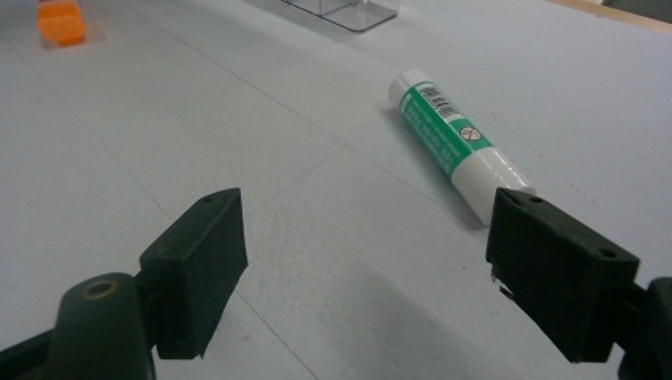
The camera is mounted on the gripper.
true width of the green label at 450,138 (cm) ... 2.2
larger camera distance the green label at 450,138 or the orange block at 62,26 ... orange block
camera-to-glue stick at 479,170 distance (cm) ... 15.0
